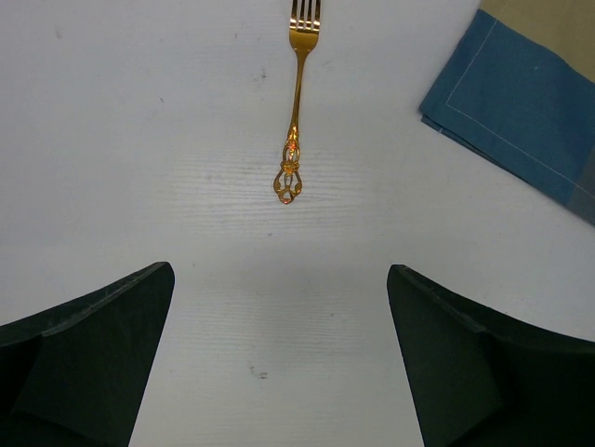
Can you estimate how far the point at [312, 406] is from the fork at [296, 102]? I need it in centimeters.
27.8 cm
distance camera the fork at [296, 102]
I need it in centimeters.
32.9 cm
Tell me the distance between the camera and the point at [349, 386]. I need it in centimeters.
33.4 cm
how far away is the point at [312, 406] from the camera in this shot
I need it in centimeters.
33.4 cm
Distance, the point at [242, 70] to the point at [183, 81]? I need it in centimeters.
5.4 cm
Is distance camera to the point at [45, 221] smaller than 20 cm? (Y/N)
N
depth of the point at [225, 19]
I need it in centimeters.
32.9 cm
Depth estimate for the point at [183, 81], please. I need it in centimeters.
33.0 cm
